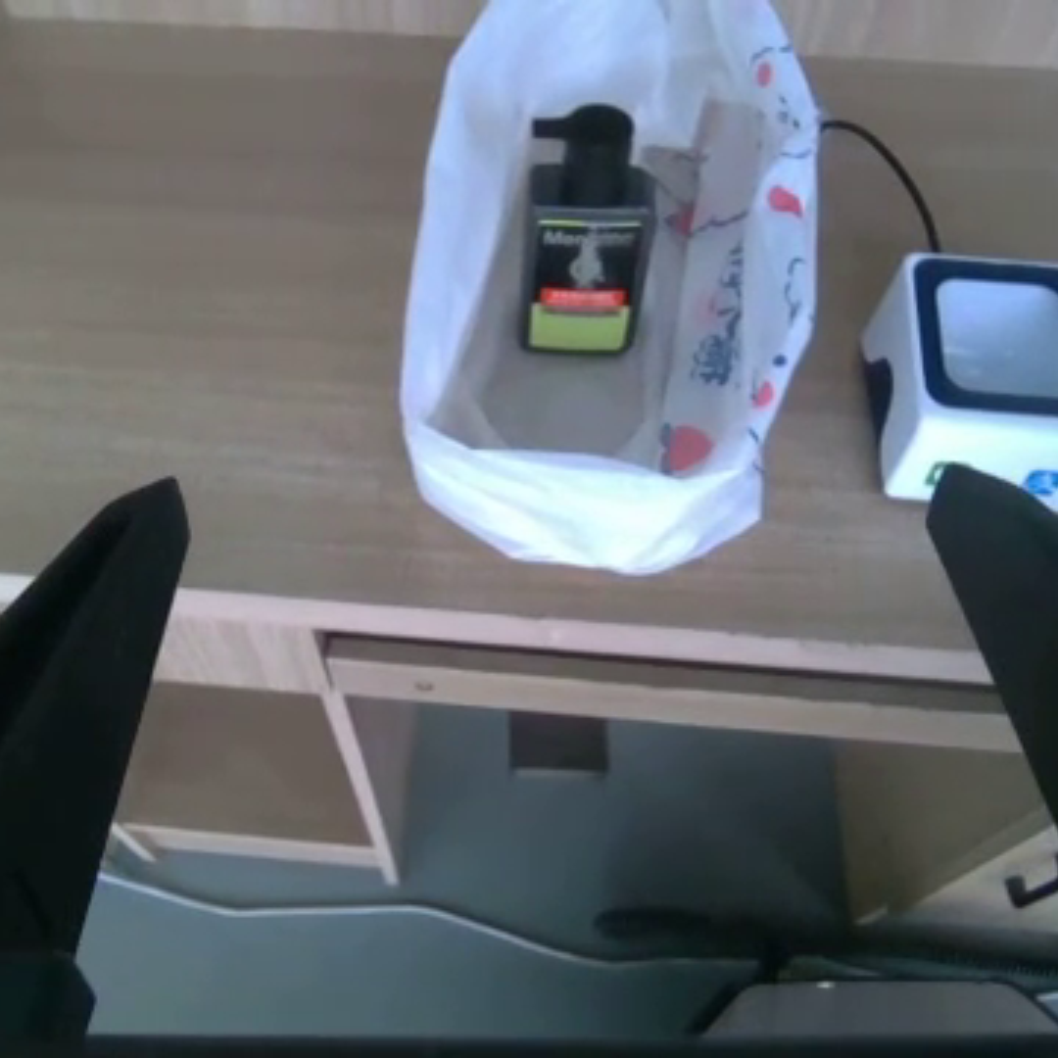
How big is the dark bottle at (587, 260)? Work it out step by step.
Actual size: about 12.6 cm
Edges: (582, 354), (597, 107)
Size in pixels = sqrt((597 - 582)^2 + (354 - 107)^2) = 247 px
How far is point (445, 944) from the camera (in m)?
1.02
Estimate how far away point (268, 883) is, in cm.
104.8
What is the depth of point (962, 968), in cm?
100.9
